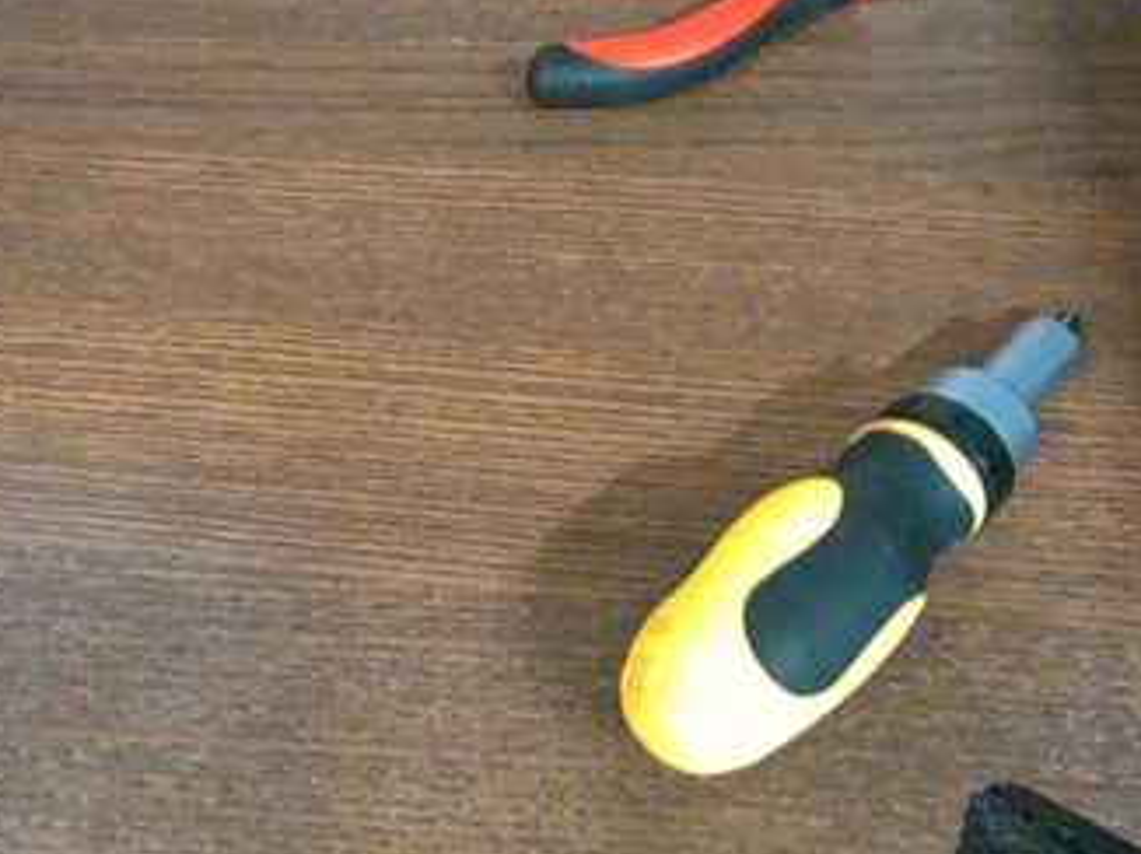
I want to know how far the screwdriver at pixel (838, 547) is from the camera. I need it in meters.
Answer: approx. 0.168 m
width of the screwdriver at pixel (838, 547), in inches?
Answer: approx. 1.0 in
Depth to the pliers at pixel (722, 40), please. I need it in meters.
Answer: approx. 0.243 m
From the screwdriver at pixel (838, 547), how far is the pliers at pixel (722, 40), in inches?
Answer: approx. 5.0 in
